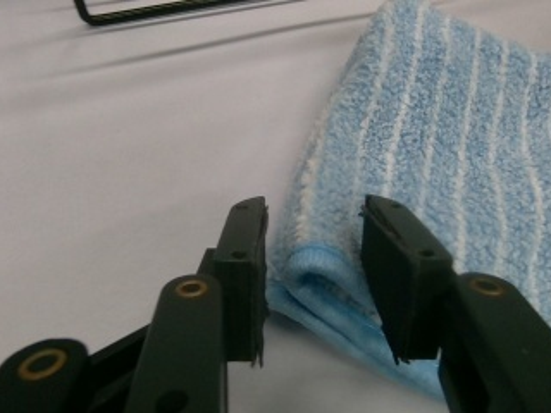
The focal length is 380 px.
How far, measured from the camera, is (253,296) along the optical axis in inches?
2.91

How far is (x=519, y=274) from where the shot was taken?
11.5 centimetres

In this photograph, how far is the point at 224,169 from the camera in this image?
0.146m

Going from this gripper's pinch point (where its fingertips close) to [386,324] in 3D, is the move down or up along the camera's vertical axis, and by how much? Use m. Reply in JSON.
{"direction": "down", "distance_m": 0.018}

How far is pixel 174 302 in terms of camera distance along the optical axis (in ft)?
0.209

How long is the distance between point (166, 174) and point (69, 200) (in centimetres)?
3.4

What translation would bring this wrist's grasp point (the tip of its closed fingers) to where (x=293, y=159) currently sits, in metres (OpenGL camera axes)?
(-0.002, 0.027, -0.041)

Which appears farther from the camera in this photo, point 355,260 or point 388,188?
point 388,188

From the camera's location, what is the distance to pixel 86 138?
14.2cm

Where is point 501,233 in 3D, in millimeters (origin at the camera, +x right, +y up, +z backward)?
(74, -9, -122)

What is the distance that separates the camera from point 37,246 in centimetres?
12.1

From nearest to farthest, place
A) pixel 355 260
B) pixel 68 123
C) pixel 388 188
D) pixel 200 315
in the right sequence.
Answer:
pixel 200 315, pixel 355 260, pixel 388 188, pixel 68 123

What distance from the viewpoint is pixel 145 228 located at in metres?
0.130

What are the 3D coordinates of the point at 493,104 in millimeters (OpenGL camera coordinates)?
(93, 44, -159)

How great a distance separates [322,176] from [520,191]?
80 mm

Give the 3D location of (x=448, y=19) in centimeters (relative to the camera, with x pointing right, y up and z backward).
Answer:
(7.7, 8.3, -16.6)

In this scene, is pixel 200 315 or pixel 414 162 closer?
pixel 200 315

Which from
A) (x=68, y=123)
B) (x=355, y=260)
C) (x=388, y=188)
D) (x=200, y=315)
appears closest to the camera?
(x=200, y=315)

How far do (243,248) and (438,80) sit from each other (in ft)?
0.404

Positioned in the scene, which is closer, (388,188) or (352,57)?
(388,188)

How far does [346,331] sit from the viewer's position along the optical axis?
0.320 feet

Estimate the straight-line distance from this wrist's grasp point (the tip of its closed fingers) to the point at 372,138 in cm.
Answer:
4.2

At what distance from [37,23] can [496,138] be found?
7.96 inches

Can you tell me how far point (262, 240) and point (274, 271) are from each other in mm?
18

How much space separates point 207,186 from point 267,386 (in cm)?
7.2

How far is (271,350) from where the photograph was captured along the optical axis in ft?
0.389

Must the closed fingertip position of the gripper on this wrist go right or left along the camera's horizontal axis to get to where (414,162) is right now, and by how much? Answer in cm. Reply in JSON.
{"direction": "right", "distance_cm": 3.9}
